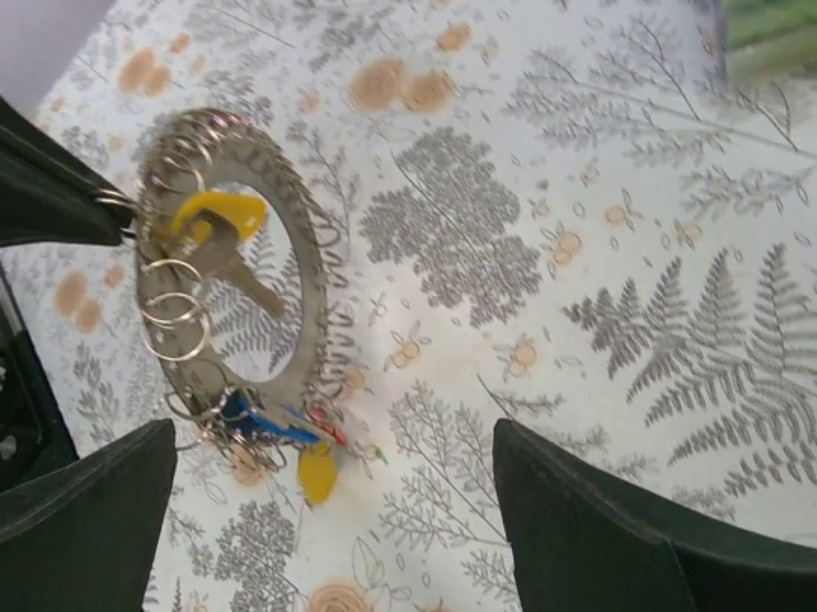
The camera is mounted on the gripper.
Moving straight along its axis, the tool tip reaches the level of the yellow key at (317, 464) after 8 cm.
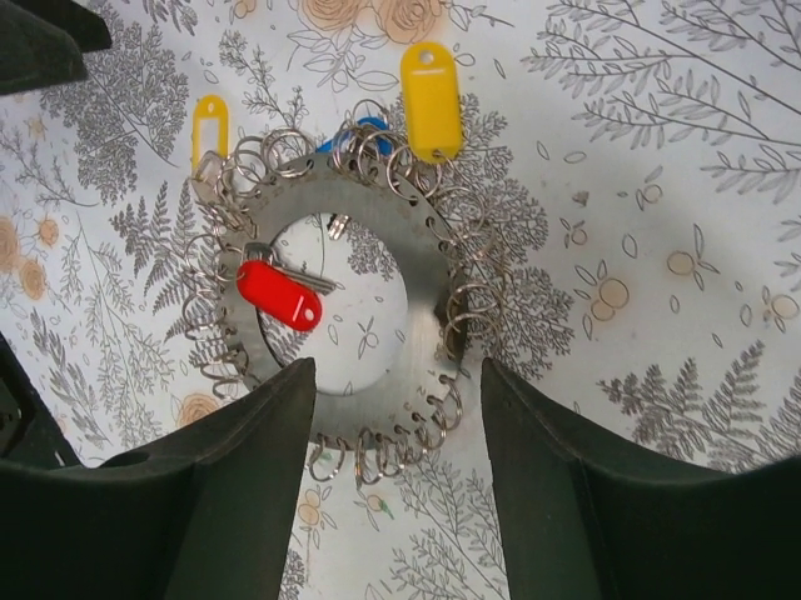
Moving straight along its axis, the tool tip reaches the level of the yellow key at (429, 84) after 11 cm.
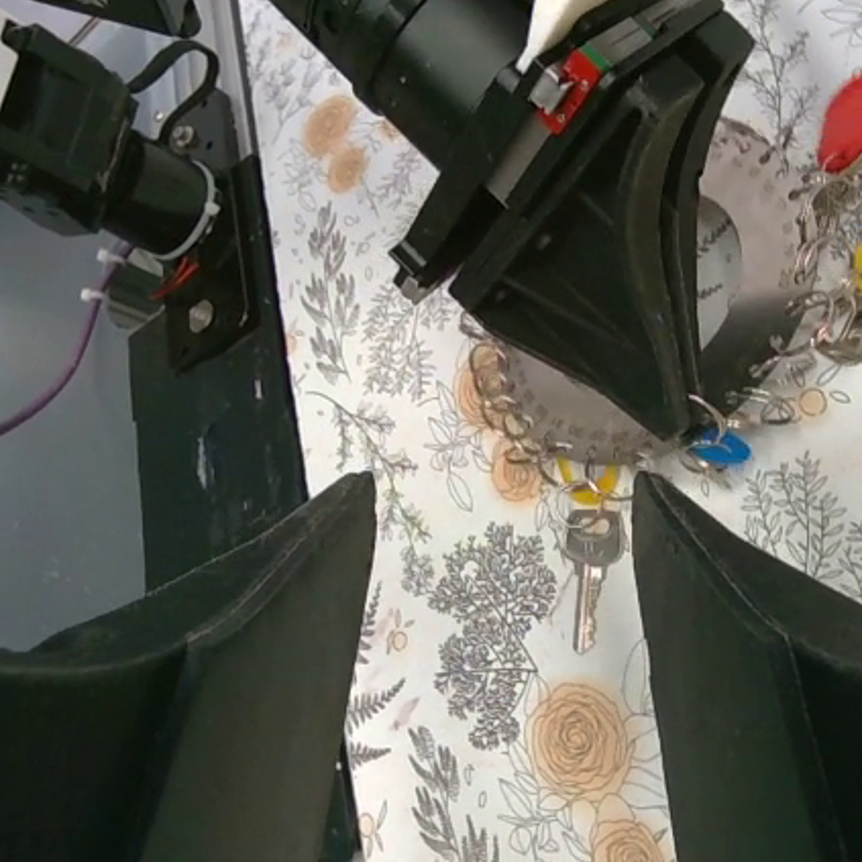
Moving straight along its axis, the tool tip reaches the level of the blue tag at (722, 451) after 8 cm.
